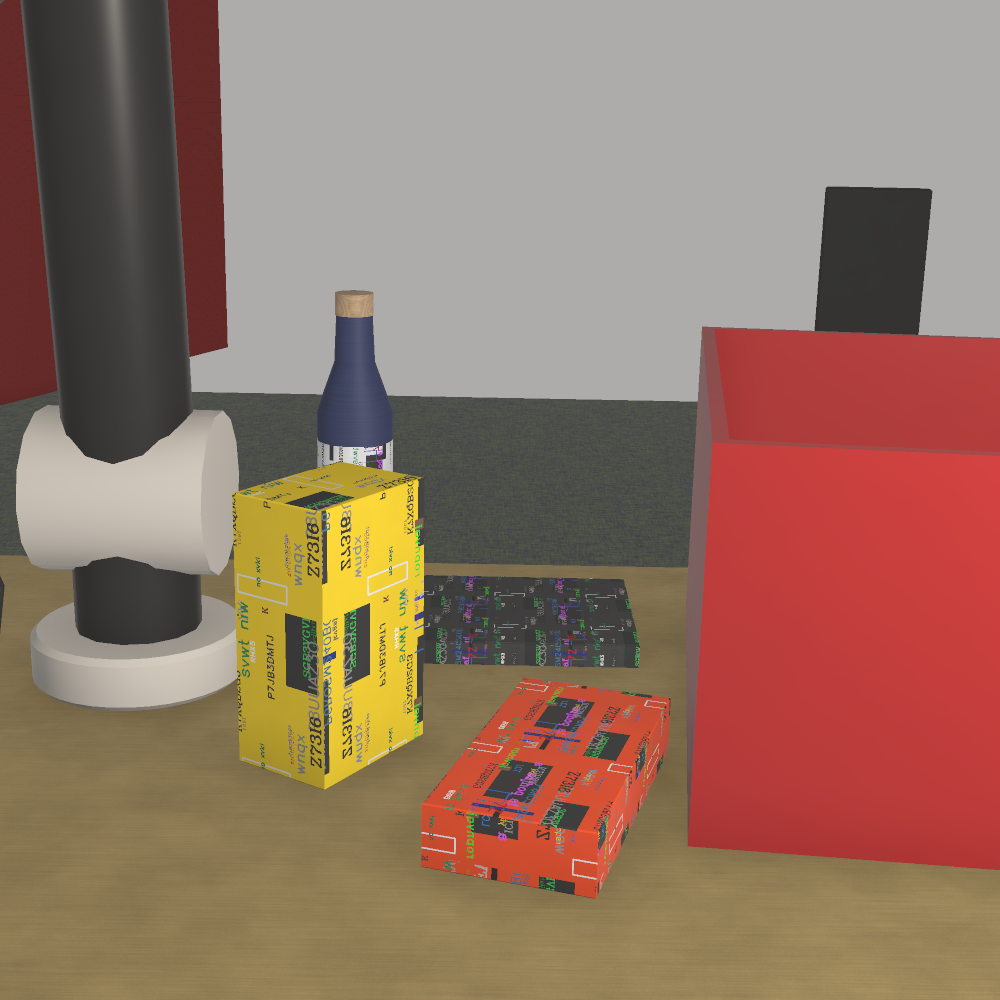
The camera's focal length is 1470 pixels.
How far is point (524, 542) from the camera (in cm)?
380.2
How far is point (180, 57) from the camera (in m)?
5.97
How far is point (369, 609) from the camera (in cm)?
84.3
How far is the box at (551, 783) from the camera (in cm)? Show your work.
Real size ≈ 11.0 cm
Edges: (453, 765), (643, 800)
Size in the image = √((643 − 453)² + (800 − 765)²) = 193 px
Depth = focal length × real size ÷ size in the image = 1470 × 11.0 ÷ 193 = 83.8 cm
